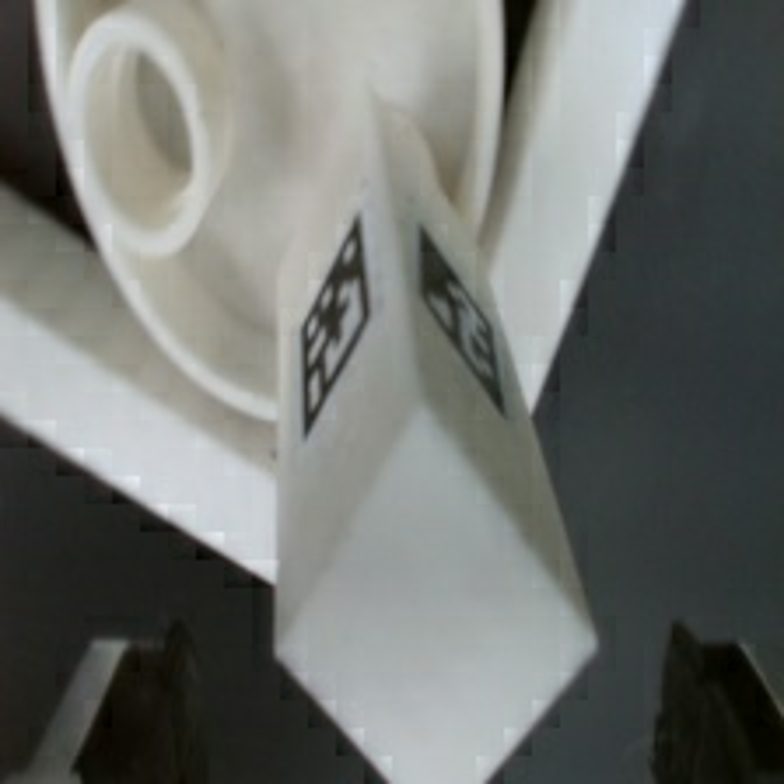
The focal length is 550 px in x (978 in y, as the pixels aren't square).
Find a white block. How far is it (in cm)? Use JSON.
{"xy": [432, 600], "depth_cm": 8.3}
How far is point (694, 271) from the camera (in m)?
0.16
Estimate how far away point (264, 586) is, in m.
0.20
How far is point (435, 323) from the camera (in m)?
0.09
